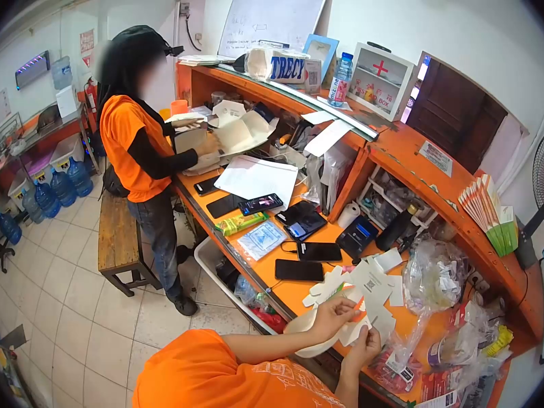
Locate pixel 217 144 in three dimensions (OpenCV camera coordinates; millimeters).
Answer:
(-243, -266, 882)

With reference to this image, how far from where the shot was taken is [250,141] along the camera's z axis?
962mm

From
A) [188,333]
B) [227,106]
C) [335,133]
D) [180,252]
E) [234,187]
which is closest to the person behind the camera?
[188,333]

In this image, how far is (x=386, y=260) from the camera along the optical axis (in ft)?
2.356

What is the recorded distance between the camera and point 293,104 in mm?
662

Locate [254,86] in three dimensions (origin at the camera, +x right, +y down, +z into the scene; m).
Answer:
(-0.070, -0.471, 0.745)

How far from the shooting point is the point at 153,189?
0.753 m

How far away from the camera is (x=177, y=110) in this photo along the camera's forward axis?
3.822ft

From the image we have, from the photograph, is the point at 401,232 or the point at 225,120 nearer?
the point at 401,232

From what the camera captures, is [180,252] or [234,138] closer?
[234,138]

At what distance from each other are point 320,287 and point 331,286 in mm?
43

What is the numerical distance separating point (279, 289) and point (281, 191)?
0.393 m

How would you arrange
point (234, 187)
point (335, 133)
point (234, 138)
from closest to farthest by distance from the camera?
point (335, 133)
point (234, 187)
point (234, 138)

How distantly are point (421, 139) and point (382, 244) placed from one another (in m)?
0.470

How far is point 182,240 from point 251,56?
137.4 centimetres

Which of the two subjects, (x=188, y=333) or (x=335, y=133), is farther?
(x=335, y=133)

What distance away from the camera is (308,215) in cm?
83.2

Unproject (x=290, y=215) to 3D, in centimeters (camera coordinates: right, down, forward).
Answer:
(7.2, 4.6, 81.9)

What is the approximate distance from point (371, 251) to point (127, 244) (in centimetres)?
124.9

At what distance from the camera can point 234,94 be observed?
4.661 feet

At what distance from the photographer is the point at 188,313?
3.804 ft

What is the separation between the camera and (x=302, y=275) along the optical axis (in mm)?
637

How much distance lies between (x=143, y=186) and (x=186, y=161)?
0.684 feet
